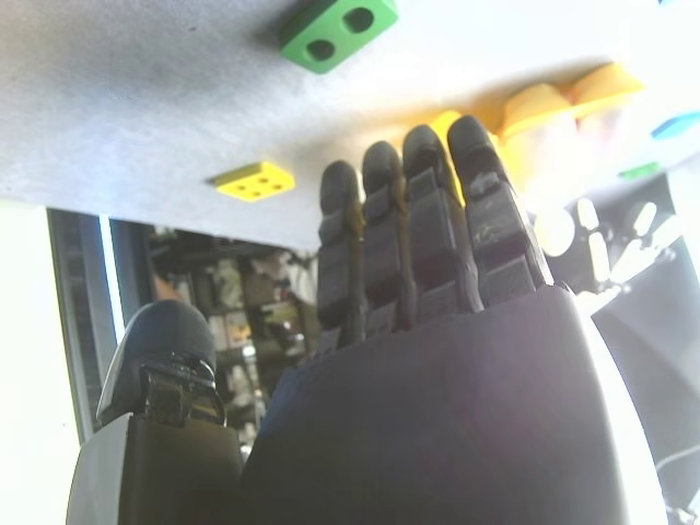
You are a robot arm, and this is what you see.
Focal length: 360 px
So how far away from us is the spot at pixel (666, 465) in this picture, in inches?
The spot at pixel (666, 465) lies at roughly 20.7 inches from the camera.

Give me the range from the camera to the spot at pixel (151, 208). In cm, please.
The camera sees the spot at pixel (151, 208) at a depth of 25.5 centimetres.

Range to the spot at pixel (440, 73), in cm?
From the viewpoint of this photo, the spot at pixel (440, 73) is 18.7 centimetres away.

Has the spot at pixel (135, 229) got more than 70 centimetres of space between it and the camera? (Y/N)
N.

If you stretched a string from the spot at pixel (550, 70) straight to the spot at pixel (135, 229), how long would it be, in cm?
The estimated distance from the spot at pixel (135, 229) to the spot at pixel (550, 70) is 50.0 centimetres.

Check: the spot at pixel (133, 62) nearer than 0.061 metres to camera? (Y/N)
N.

